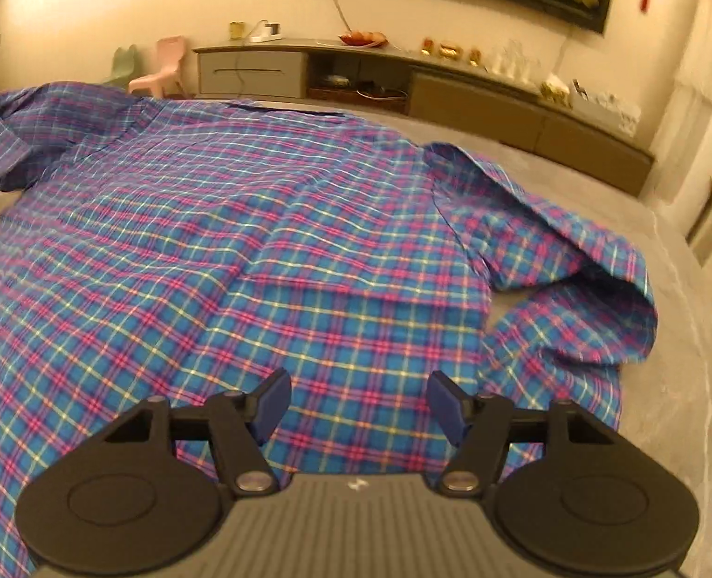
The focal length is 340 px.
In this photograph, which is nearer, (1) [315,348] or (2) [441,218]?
(1) [315,348]

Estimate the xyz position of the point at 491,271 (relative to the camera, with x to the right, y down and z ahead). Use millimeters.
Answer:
(103, -14, 250)

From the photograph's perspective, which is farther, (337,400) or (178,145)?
(178,145)

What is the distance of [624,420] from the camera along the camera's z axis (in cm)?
17.1

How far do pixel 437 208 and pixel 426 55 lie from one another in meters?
1.552

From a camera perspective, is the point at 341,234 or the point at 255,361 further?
the point at 341,234

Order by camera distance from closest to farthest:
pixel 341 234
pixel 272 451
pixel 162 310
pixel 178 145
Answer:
pixel 272 451 < pixel 162 310 < pixel 341 234 < pixel 178 145

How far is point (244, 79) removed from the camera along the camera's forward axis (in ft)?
4.683

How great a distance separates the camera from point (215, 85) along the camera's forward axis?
4.825 feet

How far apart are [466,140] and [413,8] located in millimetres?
1461

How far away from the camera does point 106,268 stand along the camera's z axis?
21.6 centimetres

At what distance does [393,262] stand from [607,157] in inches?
64.18

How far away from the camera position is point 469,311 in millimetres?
216

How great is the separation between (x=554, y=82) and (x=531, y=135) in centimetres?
40.5

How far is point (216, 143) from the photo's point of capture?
14.53 inches

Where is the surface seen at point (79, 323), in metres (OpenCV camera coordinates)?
(-0.180, 0.021, 0.174)

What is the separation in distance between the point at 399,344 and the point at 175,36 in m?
2.405

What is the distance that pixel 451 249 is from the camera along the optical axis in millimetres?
261

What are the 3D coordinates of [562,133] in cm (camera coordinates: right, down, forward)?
(91.9, -70.5, 124.6)

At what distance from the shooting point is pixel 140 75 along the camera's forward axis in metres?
1.779

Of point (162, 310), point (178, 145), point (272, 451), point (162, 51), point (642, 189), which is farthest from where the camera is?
point (162, 51)

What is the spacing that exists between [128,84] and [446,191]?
251.4 cm

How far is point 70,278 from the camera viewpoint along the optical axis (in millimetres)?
200
